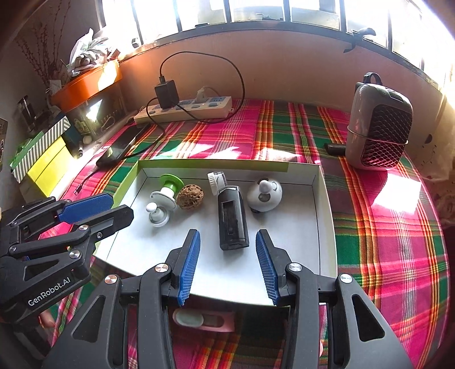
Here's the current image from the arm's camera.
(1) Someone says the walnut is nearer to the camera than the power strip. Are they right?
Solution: yes
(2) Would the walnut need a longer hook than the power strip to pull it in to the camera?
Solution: no
